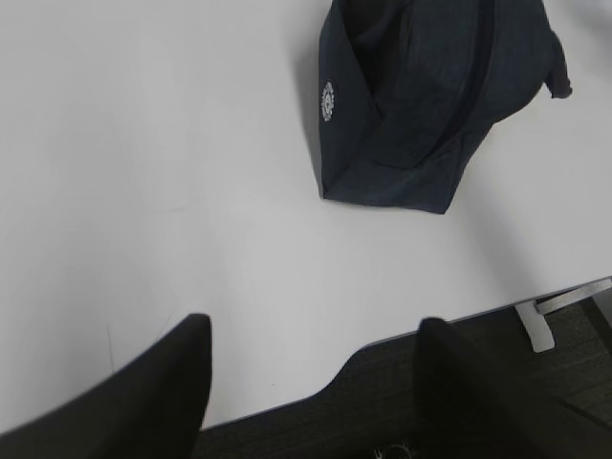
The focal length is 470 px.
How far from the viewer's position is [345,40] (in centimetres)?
38.7

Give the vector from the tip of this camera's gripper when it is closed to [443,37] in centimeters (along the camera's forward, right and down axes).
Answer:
(18.7, 8.6, -14.9)

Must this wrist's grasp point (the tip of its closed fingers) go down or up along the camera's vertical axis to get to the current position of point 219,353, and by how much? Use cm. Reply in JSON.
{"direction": "down", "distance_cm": 7.7}

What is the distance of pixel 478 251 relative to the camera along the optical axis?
449 mm

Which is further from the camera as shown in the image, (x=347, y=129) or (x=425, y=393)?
(x=347, y=129)

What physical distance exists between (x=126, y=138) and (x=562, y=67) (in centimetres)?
38.4

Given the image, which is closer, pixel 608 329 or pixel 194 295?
pixel 194 295

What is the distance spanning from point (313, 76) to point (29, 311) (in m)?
0.359

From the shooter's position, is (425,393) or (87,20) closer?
(425,393)

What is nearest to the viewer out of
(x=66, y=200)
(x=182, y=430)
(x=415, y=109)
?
(x=182, y=430)

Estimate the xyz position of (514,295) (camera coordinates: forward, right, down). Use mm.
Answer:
(432, 191, 75)

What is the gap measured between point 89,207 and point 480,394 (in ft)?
1.342

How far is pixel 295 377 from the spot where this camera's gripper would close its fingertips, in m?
0.273

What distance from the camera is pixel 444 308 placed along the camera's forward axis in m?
0.418

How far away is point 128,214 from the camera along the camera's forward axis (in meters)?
0.424

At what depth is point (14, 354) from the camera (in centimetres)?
36.0

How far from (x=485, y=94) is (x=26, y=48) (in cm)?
46.3

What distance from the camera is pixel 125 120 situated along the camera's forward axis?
0.472 meters

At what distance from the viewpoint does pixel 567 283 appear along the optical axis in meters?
0.444

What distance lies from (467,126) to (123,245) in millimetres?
296

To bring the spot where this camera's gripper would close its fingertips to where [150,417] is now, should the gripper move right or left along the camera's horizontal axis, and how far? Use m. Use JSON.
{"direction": "left", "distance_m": 0.027}

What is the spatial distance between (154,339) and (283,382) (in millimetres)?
108

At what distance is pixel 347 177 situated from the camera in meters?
0.405

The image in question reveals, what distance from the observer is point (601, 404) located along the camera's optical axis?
1252mm

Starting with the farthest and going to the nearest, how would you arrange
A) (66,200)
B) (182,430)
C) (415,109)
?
(66,200), (415,109), (182,430)

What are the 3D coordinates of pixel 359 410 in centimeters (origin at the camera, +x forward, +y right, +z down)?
(114.4, 12.9, 47.8)

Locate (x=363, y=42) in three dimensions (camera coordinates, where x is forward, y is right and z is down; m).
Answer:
(0.370, 0.045, -0.133)
